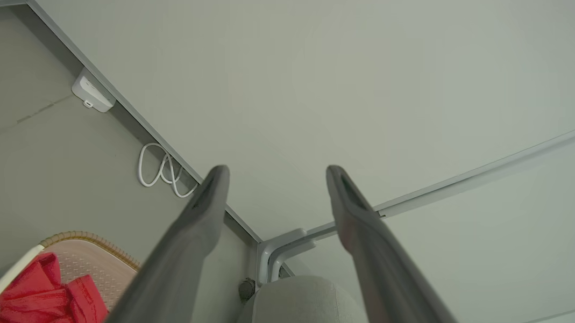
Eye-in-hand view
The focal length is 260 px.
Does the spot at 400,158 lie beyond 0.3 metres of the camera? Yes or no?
yes
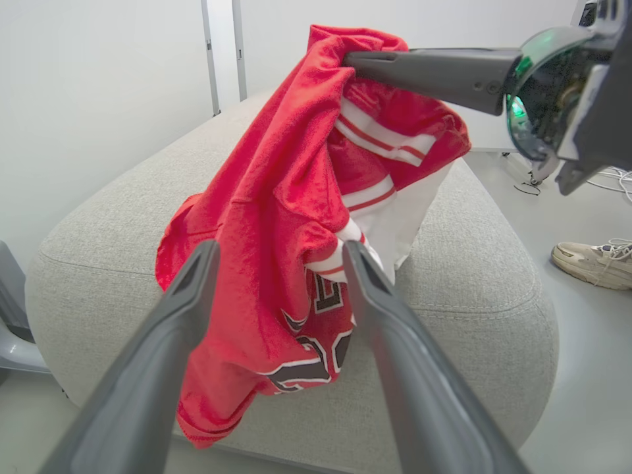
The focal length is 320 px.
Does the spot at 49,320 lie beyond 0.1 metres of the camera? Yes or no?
yes
